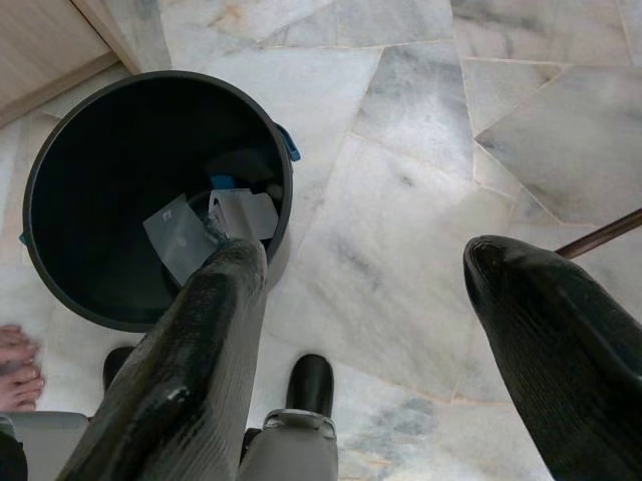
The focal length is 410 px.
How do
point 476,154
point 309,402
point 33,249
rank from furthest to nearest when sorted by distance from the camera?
point 476,154
point 309,402
point 33,249

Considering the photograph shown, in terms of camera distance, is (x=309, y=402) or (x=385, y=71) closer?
(x=309, y=402)

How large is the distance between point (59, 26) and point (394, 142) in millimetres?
563

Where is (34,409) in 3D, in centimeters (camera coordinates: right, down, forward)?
(-45.1, 27.8, 65.3)

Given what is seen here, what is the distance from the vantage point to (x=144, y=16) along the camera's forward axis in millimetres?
809

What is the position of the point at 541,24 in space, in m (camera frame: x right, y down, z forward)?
(0.418, -0.394, 0.761)

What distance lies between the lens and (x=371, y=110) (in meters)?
0.743

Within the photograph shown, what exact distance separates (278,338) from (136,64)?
566 millimetres

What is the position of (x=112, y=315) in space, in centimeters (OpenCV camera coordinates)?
(-21.3, 8.3, 42.5)

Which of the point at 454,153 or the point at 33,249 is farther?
the point at 454,153

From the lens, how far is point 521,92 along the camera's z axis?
2.415 ft

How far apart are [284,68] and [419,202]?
358mm

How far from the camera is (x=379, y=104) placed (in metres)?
0.744

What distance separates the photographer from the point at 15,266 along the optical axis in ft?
2.335

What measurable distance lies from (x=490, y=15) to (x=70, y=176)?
762 mm

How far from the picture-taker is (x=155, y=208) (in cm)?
65.9

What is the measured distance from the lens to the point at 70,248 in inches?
18.37

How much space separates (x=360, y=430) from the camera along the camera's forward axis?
0.629 meters

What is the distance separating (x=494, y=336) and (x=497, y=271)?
0.055 feet

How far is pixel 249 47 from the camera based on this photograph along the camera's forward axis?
78.3cm

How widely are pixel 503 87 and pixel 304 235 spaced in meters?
0.452

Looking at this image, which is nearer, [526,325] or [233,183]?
[526,325]

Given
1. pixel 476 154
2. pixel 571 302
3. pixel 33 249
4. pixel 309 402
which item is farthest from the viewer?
pixel 476 154
